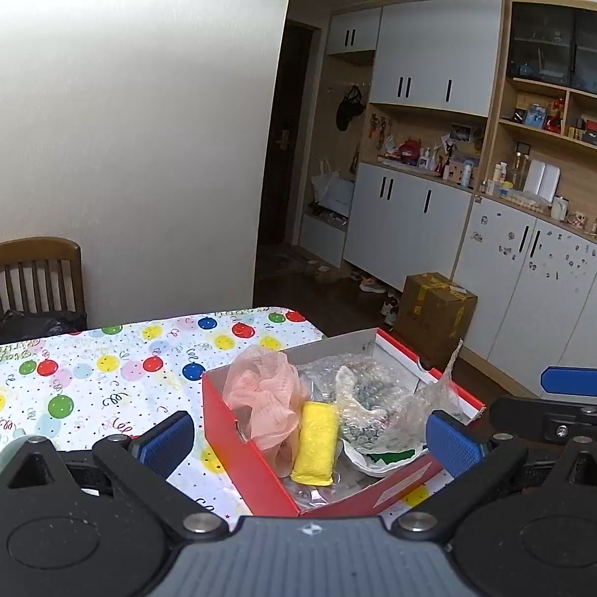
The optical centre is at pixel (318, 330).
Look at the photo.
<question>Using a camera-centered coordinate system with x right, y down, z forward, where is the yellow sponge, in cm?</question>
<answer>(0.7, 11.3, 36.8)</answer>
